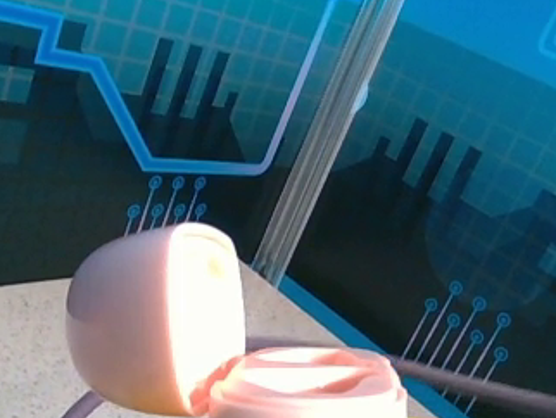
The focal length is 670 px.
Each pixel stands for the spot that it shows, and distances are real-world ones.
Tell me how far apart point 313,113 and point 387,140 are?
11.5cm

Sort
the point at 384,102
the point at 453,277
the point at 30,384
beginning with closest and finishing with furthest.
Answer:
the point at 30,384, the point at 453,277, the point at 384,102

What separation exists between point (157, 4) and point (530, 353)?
0.588m

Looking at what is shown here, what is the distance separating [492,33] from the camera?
826 mm

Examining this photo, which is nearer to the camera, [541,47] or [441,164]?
[541,47]

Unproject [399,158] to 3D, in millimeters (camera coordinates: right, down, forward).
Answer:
(166, -69, 915)

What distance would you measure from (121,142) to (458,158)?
1.376 ft

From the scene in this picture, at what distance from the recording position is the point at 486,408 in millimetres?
840

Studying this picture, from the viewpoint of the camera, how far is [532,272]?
80.2 cm

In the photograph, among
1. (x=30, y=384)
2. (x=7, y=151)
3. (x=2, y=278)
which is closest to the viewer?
(x=30, y=384)

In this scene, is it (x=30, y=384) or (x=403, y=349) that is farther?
(x=403, y=349)

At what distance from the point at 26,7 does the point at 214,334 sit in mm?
594

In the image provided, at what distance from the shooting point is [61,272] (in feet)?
2.539

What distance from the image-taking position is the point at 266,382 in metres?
0.071

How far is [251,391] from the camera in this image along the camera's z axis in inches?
2.55

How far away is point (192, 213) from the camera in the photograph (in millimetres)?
888

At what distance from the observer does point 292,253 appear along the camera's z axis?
1034 millimetres

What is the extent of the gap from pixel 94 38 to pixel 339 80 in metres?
0.389

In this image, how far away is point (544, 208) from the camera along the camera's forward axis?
791 millimetres

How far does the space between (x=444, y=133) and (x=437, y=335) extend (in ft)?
0.875

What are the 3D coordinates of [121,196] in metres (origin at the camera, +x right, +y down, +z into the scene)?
(-0.180, -0.015, 0.785)

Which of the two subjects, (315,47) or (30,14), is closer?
(30,14)

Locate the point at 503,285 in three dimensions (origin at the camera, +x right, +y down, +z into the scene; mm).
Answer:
(281, 96, 826)
